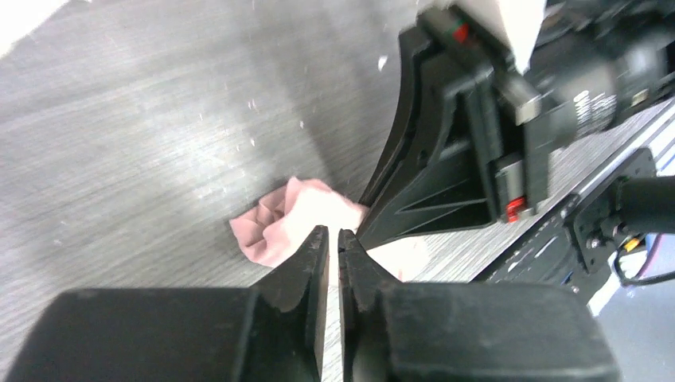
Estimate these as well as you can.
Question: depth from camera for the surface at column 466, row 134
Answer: 14.8 cm

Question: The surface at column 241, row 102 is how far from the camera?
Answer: 20.6 cm

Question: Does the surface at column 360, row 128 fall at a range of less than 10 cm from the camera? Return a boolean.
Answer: False

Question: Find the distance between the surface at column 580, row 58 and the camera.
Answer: 13.8 cm

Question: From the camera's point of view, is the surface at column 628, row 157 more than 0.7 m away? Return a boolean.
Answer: False

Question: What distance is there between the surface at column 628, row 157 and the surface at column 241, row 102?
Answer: 47.2 cm

